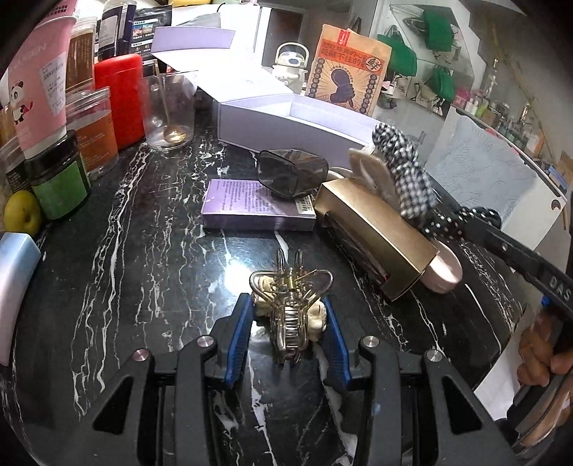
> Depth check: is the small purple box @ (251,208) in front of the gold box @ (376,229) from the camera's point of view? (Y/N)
N
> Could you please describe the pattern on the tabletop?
The tabletop is black with white, marble-like veins and streaks.
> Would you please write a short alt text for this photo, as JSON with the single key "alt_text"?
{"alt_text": "A robot gripper holds a small object with shiny metal loops above a cluttered dark table with boxes, jars and sunglasses."}
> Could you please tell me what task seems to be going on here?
A gripper seems to be picking up or moving a small object with metal loops over a cluttered table.
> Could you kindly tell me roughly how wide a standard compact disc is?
A standard compact disc is about 12 centimetres in diameter.
